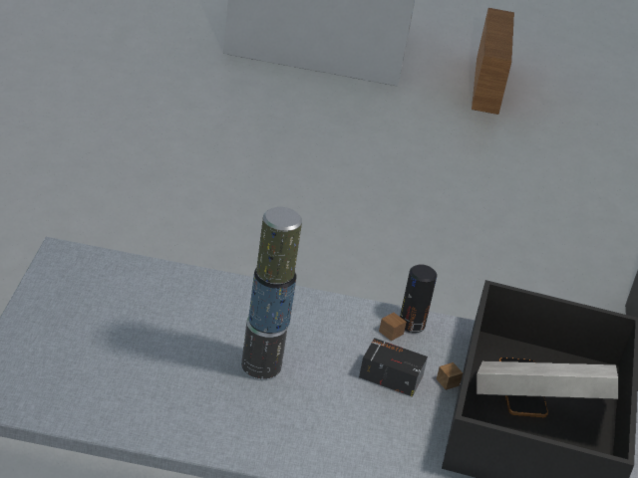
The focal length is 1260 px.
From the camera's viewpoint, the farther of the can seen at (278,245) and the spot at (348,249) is the spot at (348,249).
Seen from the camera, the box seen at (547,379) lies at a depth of 2.20 metres.
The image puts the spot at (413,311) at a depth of 2.41 metres.
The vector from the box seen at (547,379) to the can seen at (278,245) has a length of 0.53 metres.
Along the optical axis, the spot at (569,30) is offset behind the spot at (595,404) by 3.30 metres.
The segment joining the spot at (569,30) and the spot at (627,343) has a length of 3.47 metres.
